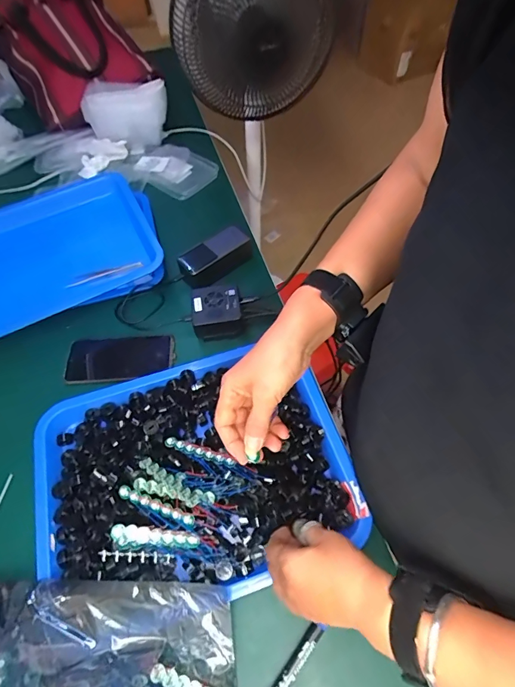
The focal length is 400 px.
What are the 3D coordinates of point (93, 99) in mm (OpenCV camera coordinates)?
(-299, -443, 720)

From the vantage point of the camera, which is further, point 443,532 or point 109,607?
point 109,607

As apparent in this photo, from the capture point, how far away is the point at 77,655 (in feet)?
1.331

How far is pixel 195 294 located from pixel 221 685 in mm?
489

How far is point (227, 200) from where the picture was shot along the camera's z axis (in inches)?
35.11

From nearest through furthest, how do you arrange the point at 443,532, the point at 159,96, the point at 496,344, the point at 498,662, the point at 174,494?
the point at 496,344 < the point at 498,662 < the point at 443,532 < the point at 174,494 < the point at 159,96

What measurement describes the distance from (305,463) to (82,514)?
27.9cm

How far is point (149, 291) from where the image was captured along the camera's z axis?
2.238 ft

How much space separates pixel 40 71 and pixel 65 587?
88.5 centimetres

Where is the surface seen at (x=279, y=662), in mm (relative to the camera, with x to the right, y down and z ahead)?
(24, 341, 424)

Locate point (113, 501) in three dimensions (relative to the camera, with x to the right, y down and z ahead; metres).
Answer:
(-0.173, 0.190, 0.476)

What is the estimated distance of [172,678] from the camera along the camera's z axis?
15.99 inches

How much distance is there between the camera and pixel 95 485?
0.487 meters

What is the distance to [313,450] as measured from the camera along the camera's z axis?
525 millimetres

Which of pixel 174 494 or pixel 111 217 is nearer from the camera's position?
pixel 174 494

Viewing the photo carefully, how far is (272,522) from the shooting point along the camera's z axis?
476 mm

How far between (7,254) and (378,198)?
60.2cm

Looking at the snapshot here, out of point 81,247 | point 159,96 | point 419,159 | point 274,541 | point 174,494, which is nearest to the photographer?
point 419,159

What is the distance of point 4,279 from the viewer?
647 millimetres

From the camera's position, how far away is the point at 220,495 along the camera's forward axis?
46.8 centimetres

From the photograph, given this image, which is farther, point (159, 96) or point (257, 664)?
point (159, 96)

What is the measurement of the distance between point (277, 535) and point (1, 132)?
1.104 meters

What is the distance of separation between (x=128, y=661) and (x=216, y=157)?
861 millimetres
